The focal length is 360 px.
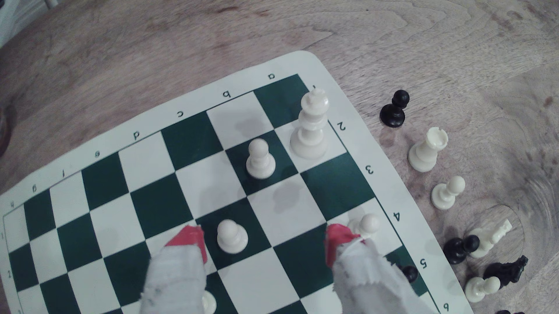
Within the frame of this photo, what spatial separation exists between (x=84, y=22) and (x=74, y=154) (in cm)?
17.9

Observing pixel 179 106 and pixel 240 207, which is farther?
pixel 179 106

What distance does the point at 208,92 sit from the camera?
0.260 m

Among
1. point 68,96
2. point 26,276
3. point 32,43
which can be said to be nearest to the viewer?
point 26,276

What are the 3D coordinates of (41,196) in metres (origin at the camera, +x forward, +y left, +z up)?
(0.219, 0.205, -0.027)

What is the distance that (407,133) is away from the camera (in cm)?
25.1

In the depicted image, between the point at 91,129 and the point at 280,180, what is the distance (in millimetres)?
160

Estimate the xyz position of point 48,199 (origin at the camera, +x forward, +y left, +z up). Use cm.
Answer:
(21.8, 19.5, -2.8)

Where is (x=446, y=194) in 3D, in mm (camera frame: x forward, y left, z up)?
(222, -103, -20)

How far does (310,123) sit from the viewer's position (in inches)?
8.07

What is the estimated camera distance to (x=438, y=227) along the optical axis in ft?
0.730

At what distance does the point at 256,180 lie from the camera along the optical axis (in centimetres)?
23.2

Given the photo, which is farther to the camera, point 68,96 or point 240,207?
point 68,96

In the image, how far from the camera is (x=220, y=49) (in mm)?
279

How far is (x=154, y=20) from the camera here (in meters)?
0.298

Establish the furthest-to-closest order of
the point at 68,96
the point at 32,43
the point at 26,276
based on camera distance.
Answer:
the point at 32,43, the point at 68,96, the point at 26,276

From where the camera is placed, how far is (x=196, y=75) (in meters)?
0.268

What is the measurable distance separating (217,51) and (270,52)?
0.044 metres

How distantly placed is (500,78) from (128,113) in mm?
334

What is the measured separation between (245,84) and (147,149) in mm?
88

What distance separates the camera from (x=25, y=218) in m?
0.209

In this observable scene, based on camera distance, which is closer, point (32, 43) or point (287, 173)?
point (287, 173)
